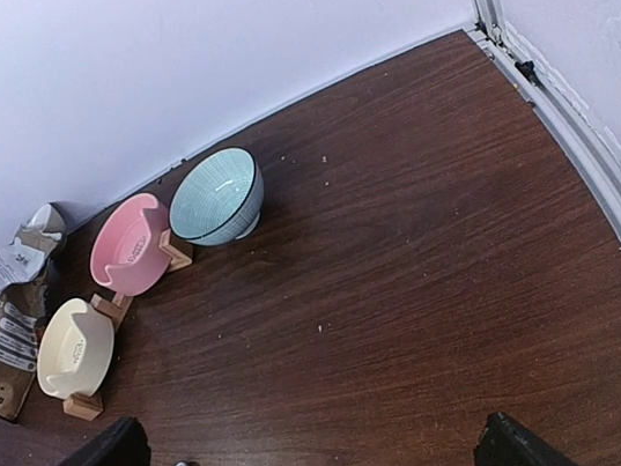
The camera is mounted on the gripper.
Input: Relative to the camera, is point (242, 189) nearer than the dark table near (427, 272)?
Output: no
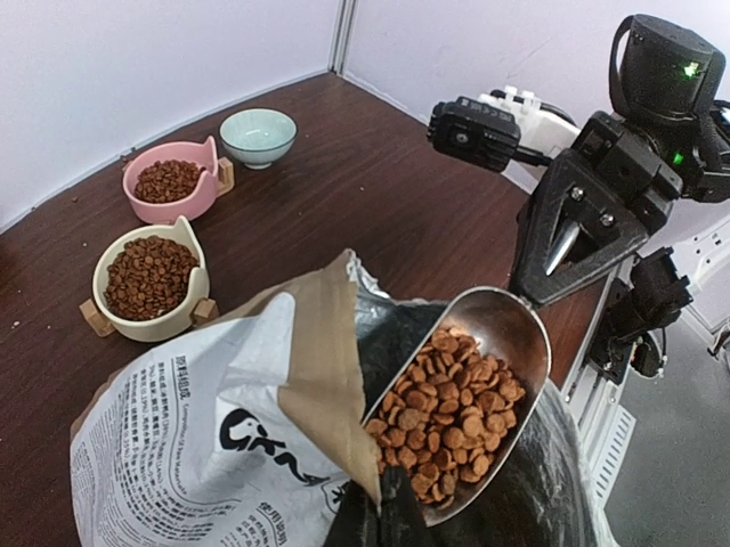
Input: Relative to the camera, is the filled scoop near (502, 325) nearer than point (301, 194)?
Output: yes
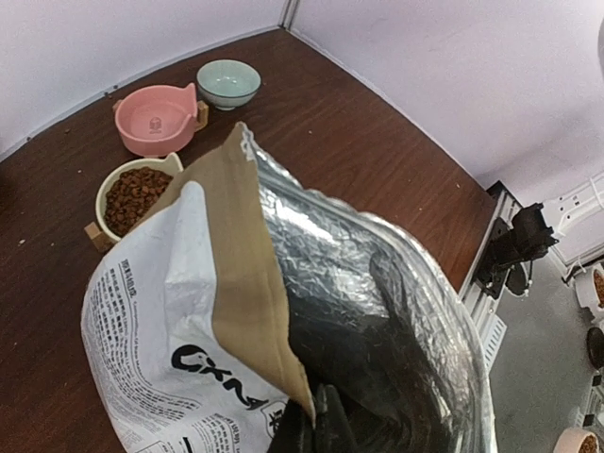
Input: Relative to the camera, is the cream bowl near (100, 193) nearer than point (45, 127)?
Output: yes
